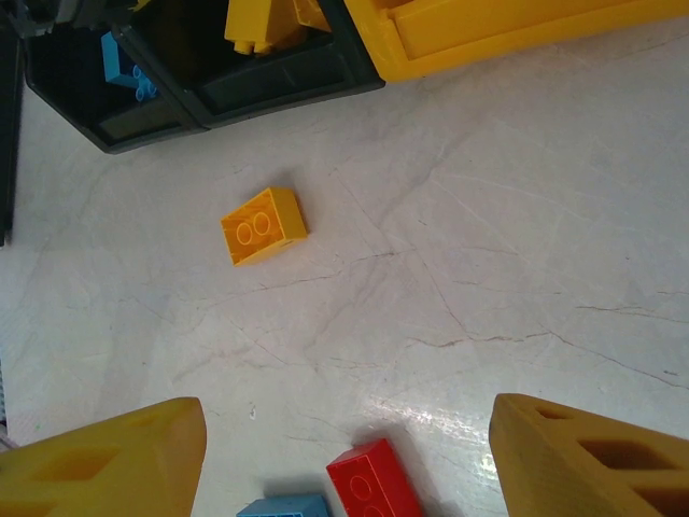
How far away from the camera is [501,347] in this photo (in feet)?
0.635

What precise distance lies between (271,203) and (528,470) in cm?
20.0

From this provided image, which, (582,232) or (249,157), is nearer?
(582,232)

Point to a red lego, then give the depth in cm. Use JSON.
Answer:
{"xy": [371, 483], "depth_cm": 21.7}

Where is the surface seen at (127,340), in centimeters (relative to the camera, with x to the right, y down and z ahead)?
(-19.5, 7.4, 38.7)

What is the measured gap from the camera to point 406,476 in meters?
0.228

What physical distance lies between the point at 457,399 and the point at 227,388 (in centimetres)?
17.5

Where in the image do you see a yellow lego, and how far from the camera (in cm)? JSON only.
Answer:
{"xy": [264, 225], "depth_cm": 25.1}

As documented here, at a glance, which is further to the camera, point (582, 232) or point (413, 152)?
point (413, 152)

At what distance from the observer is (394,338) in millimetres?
225

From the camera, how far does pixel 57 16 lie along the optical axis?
14.8cm

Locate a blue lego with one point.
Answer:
(285, 506)

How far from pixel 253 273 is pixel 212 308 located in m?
0.053

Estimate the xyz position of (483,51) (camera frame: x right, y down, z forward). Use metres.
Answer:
(0.054, -0.077, 0.156)

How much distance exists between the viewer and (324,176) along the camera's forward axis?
242 mm

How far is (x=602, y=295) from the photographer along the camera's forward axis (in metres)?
0.169

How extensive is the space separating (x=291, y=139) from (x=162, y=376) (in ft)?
0.769

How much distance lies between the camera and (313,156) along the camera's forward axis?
24.6 centimetres

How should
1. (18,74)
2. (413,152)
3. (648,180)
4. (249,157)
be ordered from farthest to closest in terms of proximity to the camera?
(18,74) > (249,157) > (413,152) > (648,180)

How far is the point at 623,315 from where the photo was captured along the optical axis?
0.541 feet
